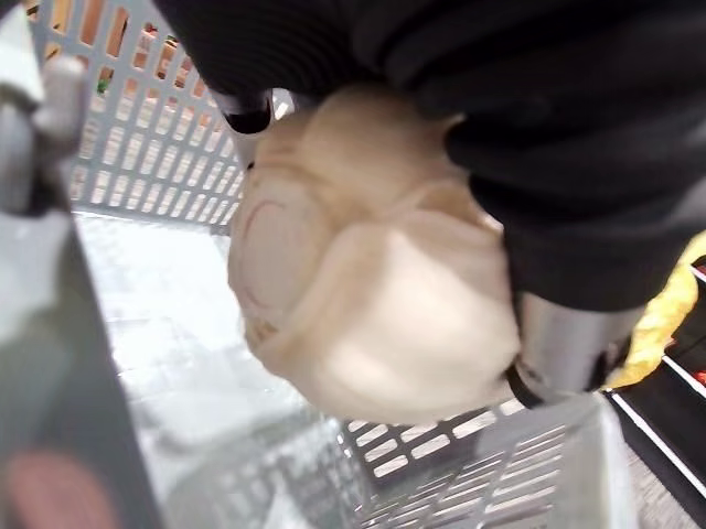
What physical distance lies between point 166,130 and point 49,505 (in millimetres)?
236

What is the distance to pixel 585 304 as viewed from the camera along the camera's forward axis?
0.06 m

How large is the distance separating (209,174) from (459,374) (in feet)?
0.88

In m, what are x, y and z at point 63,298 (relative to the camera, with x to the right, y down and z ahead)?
(-0.109, 0.009, 0.121)

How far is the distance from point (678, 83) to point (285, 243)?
74mm

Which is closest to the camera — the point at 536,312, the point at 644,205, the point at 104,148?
the point at 644,205

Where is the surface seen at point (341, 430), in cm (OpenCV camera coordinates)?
(-1.9, 14.0, 29.7)

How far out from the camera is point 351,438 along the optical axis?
29.4 centimetres

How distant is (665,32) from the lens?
39 mm

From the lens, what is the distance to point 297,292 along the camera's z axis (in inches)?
3.29

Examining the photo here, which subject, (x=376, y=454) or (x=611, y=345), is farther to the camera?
(x=376, y=454)

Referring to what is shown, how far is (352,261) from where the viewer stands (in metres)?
0.07

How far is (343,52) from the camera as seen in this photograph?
0.07 meters

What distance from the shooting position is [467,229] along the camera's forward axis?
65 mm

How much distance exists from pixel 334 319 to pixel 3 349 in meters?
0.09

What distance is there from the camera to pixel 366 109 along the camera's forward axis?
7.0 cm

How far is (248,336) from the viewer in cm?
9.7

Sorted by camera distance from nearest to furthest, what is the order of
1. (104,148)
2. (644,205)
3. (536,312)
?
(644,205), (536,312), (104,148)

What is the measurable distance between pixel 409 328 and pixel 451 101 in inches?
1.73

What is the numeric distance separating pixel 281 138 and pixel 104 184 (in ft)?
0.77

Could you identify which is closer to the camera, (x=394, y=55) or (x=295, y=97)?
(x=394, y=55)

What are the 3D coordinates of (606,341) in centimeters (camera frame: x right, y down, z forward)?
(5.0, 1.4, 6.9)
